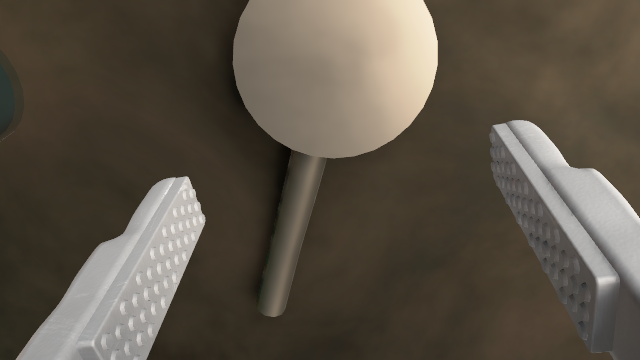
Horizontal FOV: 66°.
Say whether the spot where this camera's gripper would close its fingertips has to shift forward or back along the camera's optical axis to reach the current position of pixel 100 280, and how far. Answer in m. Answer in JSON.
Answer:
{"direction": "back", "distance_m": 0.037}

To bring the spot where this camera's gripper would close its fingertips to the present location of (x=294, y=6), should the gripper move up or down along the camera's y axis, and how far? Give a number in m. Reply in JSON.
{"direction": "up", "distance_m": 0.060}

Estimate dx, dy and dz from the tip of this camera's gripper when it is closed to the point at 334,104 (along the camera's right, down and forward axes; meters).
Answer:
(0.000, -0.028, 0.056)

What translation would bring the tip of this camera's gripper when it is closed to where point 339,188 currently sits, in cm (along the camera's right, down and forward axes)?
(0.4, 0.5, 10.3)

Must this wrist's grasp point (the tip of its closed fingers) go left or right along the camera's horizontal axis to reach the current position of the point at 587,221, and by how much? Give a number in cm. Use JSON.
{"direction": "right", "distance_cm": 4.0}

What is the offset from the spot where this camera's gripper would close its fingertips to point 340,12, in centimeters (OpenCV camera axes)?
(0.2, -5.8, 4.1)

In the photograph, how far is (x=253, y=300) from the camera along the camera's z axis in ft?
0.904

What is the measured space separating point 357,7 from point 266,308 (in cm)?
15.8

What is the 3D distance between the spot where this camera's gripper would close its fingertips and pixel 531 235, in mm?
52

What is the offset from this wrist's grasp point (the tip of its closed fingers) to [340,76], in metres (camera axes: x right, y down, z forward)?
(0.003, -0.038, 0.051)

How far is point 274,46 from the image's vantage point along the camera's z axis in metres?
0.180

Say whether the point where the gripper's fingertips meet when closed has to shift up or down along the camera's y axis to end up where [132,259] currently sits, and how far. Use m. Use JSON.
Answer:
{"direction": "down", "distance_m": 0.018}

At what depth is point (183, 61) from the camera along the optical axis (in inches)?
8.29

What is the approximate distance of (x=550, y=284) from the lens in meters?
0.262

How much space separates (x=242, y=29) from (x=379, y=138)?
2.62 inches

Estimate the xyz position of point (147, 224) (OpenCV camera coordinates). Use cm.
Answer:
(-4.0, 1.0, 11.6)

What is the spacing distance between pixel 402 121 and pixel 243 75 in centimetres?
6.4

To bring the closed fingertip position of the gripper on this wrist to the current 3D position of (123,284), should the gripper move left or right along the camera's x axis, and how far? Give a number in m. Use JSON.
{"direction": "left", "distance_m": 0.044}

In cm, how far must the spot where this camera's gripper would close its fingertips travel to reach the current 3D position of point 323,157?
7.8

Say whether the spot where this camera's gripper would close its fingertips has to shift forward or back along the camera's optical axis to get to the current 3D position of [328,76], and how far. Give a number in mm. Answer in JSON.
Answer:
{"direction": "forward", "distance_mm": 51}
